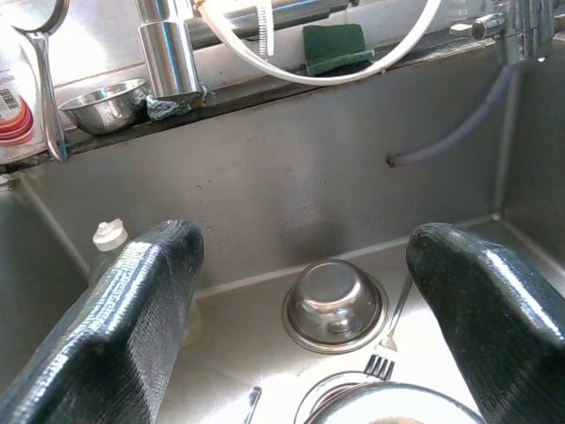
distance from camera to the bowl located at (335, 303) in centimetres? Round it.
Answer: roughly 37 centimetres
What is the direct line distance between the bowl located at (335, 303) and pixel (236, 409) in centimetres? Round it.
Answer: roughly 14 centimetres
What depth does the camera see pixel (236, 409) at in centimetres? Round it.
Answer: roughly 34 centimetres
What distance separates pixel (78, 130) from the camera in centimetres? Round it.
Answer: roughly 35 centimetres
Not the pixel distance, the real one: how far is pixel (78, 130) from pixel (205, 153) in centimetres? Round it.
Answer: roughly 13 centimetres
